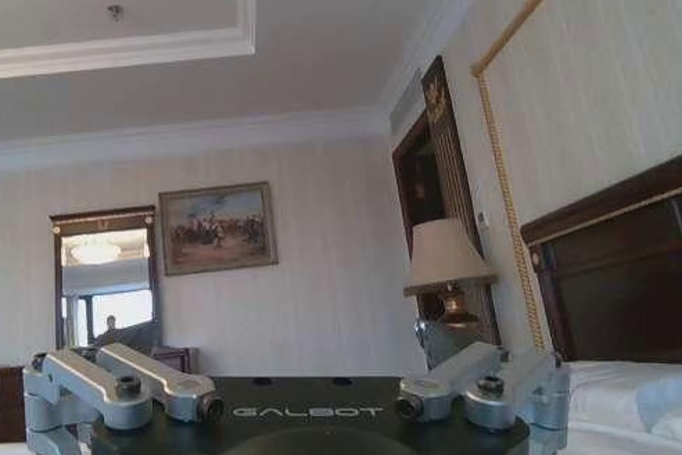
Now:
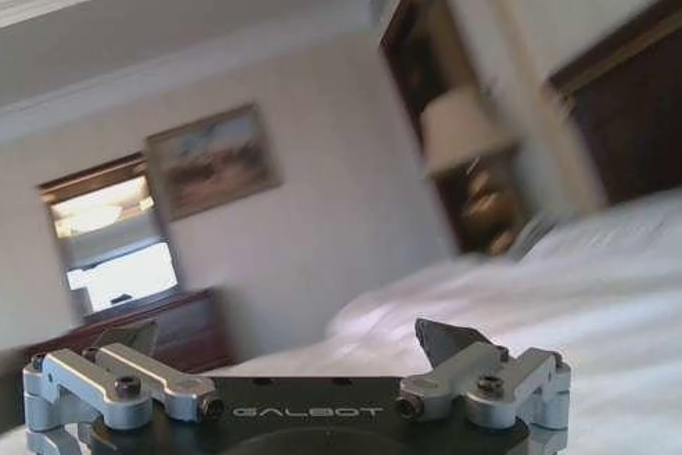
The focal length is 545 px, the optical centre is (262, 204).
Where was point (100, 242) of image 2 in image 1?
[95, 276]
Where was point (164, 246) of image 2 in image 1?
[153, 295]
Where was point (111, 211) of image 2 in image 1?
[111, 250]
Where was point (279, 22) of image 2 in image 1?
[305, 114]
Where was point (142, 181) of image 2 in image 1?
[146, 231]
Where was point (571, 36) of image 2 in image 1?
[549, 195]
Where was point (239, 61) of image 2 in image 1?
[261, 141]
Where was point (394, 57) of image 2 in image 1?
[401, 169]
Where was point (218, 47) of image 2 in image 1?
[245, 125]
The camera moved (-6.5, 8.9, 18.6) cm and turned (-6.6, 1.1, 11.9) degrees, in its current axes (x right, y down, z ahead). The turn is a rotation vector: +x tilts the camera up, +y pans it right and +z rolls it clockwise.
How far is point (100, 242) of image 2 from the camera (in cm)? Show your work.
In image 1: (95, 276)
Lens distortion: small
Corrected for the turn = (95, 276) rotated by (6.6, -1.1, -11.9) degrees = (98, 247)
Disparity in y = 247 - 242 = 5 px, too small to triangulate
Depth ≈ 355.0 cm
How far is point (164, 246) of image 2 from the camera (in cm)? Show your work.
In image 1: (153, 295)
Lens distortion: small
Corrected for the turn = (153, 295) rotated by (6.6, -1.1, -11.9) degrees = (158, 253)
Disparity in y = 253 - 246 = 7 px, too small to triangulate
Depth ≈ 354.9 cm
